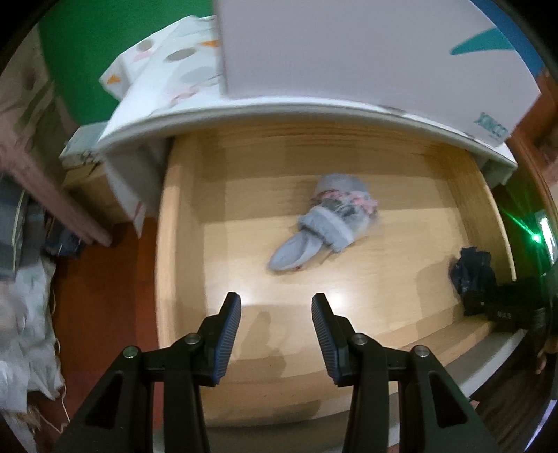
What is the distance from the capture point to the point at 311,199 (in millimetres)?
233

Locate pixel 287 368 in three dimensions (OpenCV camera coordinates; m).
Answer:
(0.012, 0.129, 0.188)

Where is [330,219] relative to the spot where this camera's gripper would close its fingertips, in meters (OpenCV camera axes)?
(0.051, -0.054, 0.062)

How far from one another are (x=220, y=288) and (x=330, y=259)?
12.1cm

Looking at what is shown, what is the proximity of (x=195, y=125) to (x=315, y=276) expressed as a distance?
0.589 feet

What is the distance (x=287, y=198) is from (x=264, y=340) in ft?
0.530

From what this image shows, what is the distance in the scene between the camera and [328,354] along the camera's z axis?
7.7 centimetres

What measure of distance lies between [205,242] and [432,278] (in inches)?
11.42

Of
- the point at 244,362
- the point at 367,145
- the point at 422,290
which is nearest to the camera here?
the point at 244,362

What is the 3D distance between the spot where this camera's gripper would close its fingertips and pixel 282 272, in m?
0.090

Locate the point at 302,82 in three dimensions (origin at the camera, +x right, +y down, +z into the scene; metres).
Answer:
(0.016, -0.095, 0.103)

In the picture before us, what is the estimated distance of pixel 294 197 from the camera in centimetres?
25.2

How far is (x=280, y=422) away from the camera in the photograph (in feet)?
0.344

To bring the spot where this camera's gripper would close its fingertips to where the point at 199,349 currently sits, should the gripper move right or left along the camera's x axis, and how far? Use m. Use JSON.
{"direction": "left", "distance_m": 0.029}

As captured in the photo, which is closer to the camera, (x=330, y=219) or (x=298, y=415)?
(x=298, y=415)

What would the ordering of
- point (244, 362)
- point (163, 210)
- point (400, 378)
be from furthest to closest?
1. point (244, 362)
2. point (163, 210)
3. point (400, 378)

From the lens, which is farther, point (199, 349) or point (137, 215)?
point (137, 215)

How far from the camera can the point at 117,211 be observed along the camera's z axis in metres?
0.505

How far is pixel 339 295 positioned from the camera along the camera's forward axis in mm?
215

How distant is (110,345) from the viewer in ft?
1.447

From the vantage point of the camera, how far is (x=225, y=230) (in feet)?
0.764

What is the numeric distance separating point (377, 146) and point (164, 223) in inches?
12.27

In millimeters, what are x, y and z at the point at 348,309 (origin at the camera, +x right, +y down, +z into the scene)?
(78, 74, 211)

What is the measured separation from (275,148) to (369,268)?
196mm

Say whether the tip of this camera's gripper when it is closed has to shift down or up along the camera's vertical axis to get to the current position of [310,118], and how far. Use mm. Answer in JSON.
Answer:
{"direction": "up", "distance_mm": 113}

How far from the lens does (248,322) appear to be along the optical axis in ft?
0.662

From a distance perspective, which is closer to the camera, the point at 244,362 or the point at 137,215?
the point at 244,362
